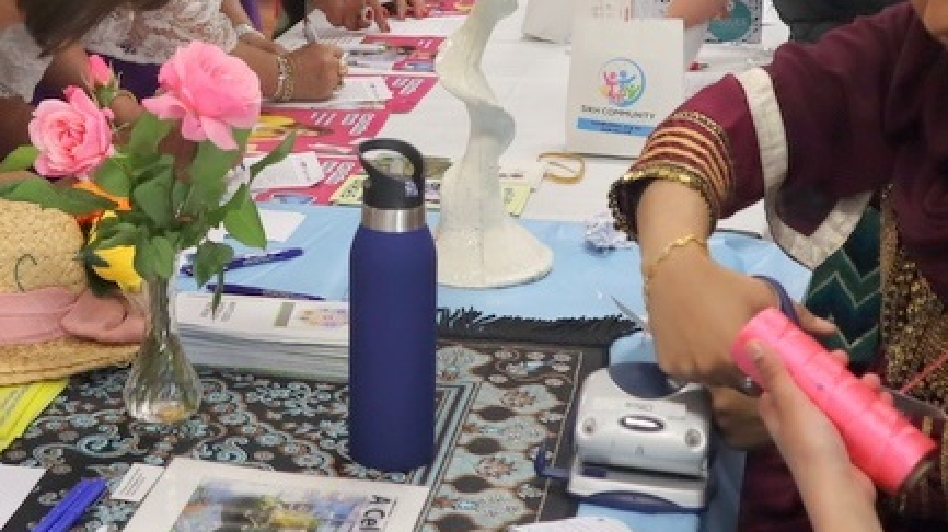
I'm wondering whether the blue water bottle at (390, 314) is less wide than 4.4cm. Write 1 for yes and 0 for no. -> 0
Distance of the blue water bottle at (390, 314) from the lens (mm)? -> About 1846mm.
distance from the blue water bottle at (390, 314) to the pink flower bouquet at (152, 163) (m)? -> About 0.221m.
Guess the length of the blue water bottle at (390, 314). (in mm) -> About 253mm.
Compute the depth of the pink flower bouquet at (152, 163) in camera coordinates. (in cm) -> About 187.1cm.
